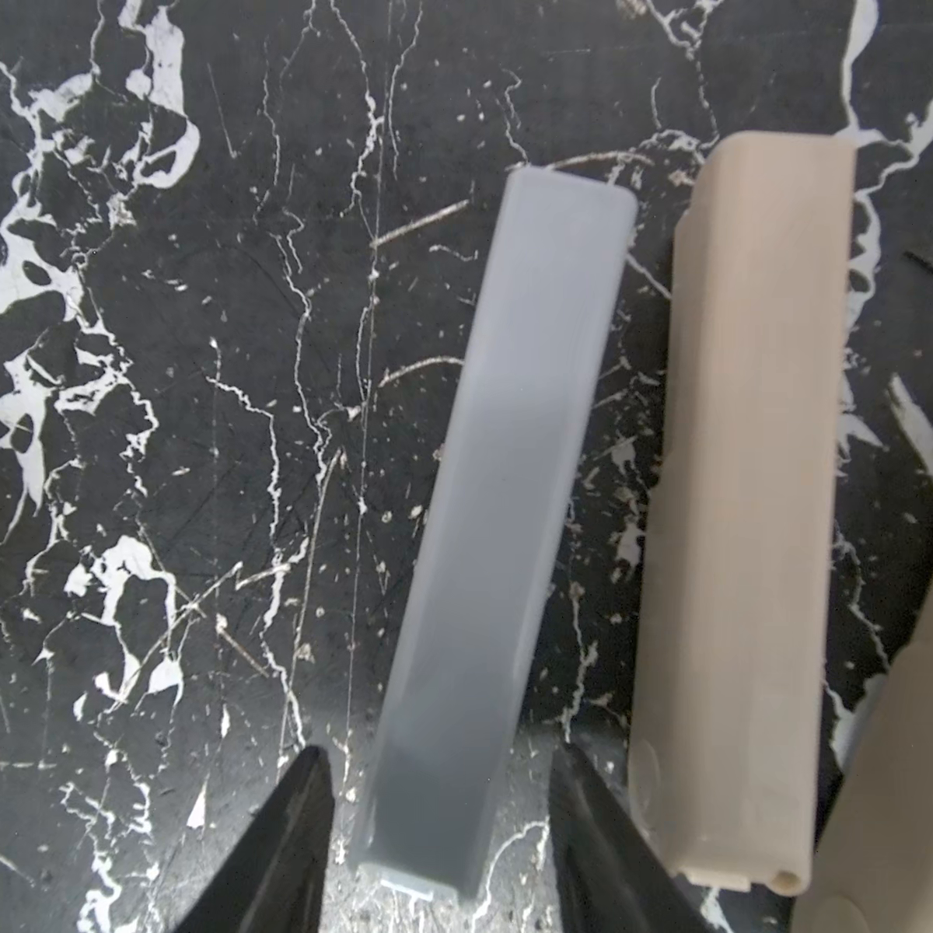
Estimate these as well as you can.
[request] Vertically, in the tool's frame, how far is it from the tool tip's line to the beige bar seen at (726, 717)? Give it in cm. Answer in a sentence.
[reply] Relative to where the jaws point in the wrist view, the beige bar seen at (726, 717) is 0.5 centimeters up.
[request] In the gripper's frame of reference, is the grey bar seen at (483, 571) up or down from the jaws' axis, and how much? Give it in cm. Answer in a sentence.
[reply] To bring the jaws onto the grey bar seen at (483, 571) vertically in the wrist view, the gripper should travel 2.6 centimeters up.
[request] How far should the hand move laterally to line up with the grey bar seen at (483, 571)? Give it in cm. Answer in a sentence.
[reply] The lateral move that lines the hand up with the grey bar seen at (483, 571) is 0.6 centimeters to the right.
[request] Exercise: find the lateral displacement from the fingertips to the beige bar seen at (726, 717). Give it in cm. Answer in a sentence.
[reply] The TCP must translate sideways to align with the beige bar seen at (726, 717), by 5.2 centimeters to the right.
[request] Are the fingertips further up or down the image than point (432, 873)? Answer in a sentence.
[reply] The fingertips are further up in the image.
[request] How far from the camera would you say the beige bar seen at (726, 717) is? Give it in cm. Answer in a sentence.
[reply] The beige bar seen at (726, 717) is at a depth of 9.9 centimeters.
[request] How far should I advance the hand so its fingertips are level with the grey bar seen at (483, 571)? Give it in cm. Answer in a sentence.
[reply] Looking down the gripper's axis, the fingertips are behind the grey bar seen at (483, 571) by 2.0 centimeters.
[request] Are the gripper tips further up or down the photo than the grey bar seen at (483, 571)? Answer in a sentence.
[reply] The gripper tips are further down in the photo.
